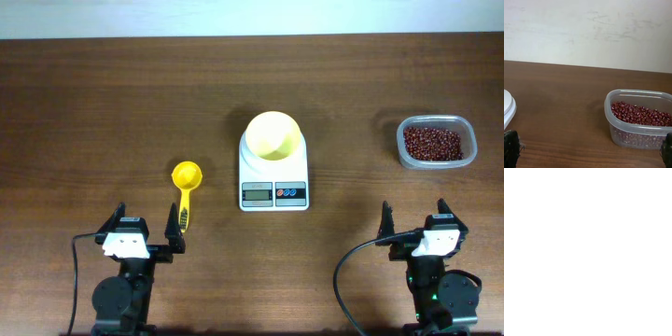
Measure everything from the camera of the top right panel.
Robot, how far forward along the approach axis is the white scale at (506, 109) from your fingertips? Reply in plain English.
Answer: Roughly 7.4 in ahead of the tips.
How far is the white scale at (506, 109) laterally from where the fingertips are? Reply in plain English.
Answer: Approximately 7.1 in left.
